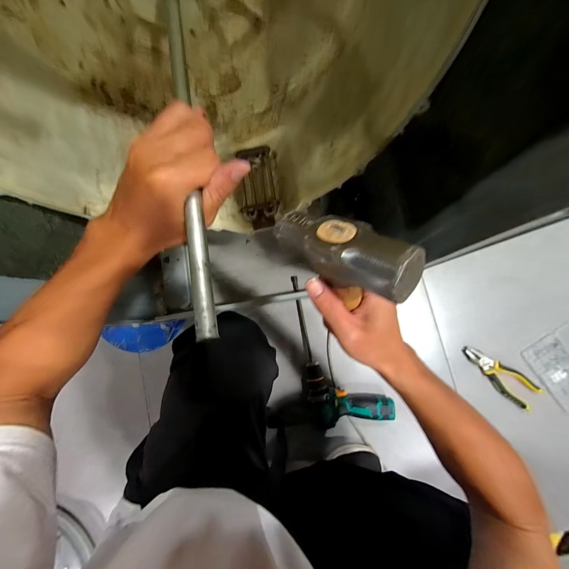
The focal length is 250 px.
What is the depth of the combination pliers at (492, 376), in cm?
62.1
